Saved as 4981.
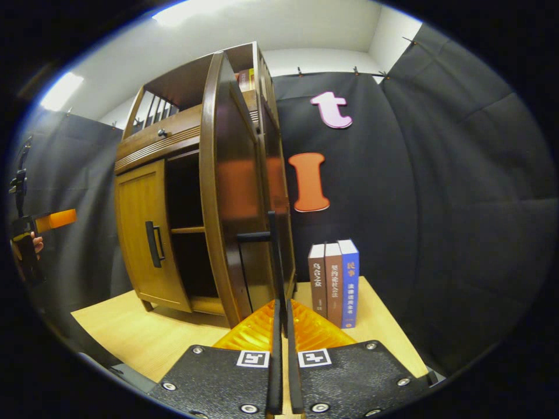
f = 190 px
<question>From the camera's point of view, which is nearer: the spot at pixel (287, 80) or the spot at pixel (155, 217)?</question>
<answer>spot at pixel (155, 217)</answer>
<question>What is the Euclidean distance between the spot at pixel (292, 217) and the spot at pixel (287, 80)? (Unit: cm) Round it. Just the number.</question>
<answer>91</answer>
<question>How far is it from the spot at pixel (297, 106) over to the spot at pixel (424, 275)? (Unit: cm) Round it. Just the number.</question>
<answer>118</answer>
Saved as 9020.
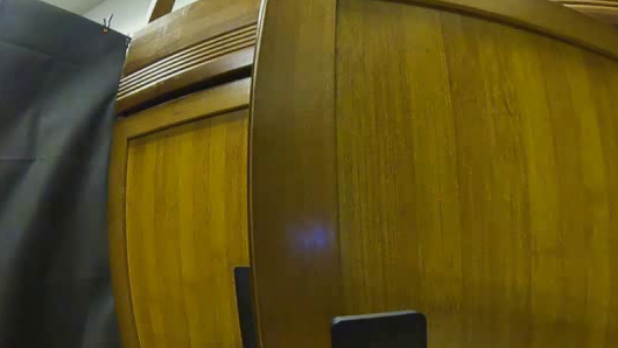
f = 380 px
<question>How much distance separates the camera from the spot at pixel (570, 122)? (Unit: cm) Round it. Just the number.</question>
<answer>19</answer>
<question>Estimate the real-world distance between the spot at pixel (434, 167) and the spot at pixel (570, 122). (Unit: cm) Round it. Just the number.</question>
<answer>11</answer>
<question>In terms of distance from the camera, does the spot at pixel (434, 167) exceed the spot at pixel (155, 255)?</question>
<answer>nope</answer>
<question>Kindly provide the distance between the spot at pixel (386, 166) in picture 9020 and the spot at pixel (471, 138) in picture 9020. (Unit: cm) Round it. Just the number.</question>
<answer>5</answer>
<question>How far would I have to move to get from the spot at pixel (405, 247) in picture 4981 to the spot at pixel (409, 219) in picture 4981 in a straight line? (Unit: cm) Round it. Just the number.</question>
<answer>15</answer>
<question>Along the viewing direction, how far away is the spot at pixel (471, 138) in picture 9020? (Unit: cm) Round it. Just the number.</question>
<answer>19</answer>
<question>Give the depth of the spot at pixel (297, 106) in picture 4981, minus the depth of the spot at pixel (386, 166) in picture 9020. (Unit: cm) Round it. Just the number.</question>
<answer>65</answer>
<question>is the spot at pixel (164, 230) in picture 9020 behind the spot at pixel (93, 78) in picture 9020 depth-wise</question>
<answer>nope</answer>
